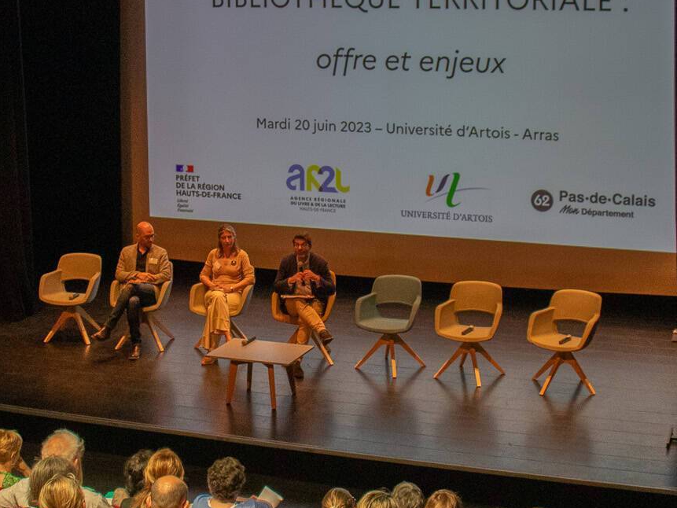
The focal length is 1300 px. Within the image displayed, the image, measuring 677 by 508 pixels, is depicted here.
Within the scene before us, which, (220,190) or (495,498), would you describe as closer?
(495,498)

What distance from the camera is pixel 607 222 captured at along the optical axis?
9.48 metres

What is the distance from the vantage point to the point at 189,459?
7568 mm

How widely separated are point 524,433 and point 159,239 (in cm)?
429

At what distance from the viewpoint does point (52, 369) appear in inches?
346

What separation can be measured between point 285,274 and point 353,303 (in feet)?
5.27

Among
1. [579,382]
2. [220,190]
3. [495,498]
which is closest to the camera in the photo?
[495,498]

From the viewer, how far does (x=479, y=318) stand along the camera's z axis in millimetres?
9867

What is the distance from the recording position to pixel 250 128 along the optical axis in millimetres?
10183

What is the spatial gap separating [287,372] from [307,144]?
2.38 metres

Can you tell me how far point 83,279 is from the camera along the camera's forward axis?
10.1 metres

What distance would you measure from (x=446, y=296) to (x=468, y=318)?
583mm

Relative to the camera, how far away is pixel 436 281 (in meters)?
10.1

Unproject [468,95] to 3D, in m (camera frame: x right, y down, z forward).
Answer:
(0.95, -1.16, 9.58)

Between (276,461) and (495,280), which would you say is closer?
(276,461)

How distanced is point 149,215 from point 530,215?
315cm

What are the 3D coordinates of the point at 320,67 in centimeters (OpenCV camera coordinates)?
(-14, -142, 989)

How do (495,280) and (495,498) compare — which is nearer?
(495,498)

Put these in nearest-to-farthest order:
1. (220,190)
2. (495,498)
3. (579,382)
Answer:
(495,498) < (579,382) < (220,190)

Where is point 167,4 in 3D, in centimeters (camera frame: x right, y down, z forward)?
(-136, -197, 1023)

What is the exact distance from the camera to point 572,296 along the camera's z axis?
8.72 m

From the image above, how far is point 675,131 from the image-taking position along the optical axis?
339 inches

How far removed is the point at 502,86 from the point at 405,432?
306cm
